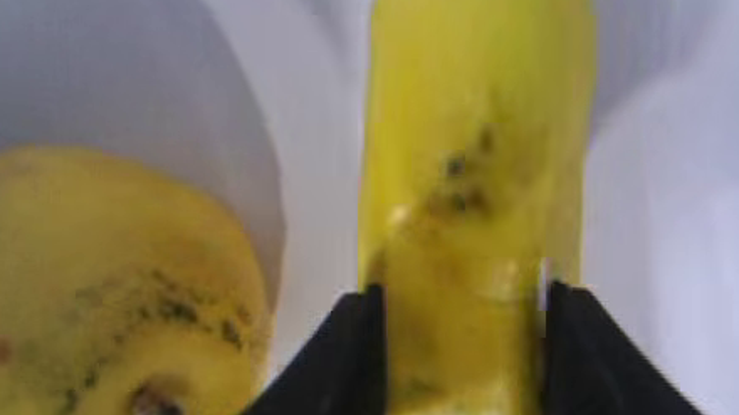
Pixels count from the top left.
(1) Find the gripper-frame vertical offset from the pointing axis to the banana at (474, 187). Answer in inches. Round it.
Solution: up 1 inch
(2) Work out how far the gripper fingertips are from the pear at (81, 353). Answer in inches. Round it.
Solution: 2 inches
